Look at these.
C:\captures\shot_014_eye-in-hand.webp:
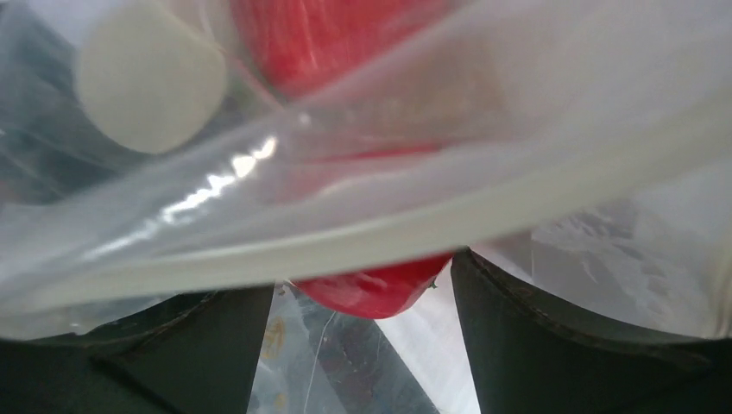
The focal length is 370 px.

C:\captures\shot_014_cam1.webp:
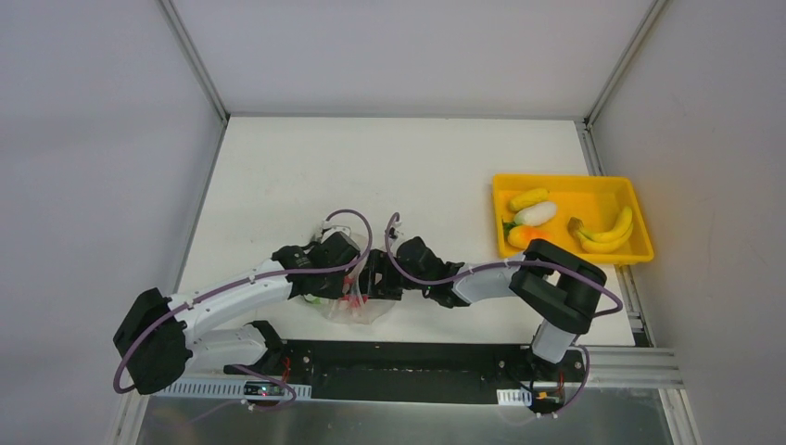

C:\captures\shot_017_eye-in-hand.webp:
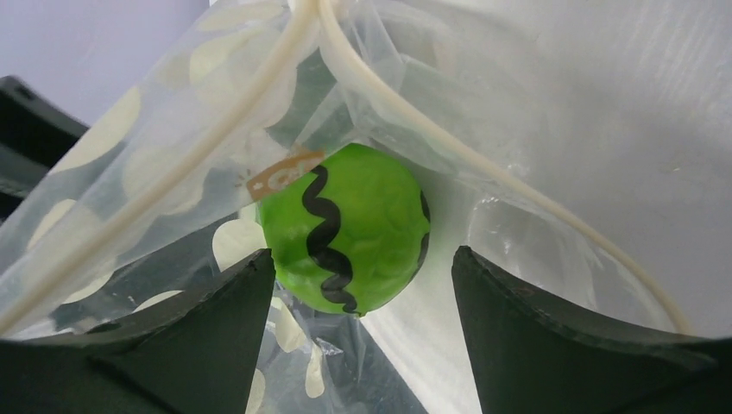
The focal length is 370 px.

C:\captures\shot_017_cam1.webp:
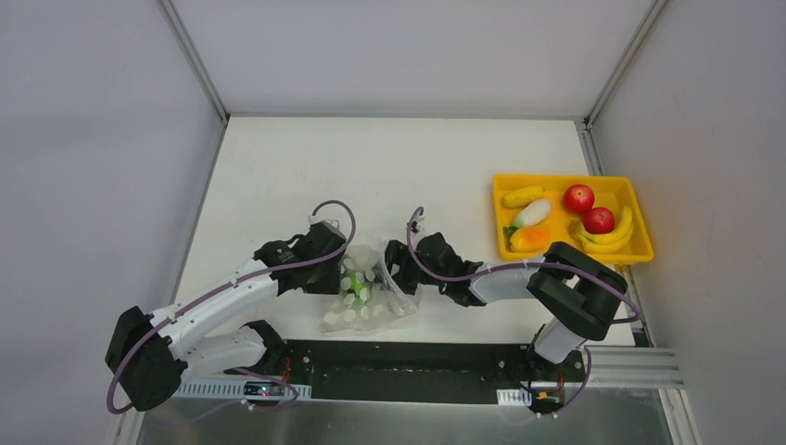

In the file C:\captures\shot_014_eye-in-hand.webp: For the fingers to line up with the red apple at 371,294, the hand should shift 3 millimetres to the right.
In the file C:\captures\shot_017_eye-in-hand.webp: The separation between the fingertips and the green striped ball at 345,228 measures 16 millimetres.
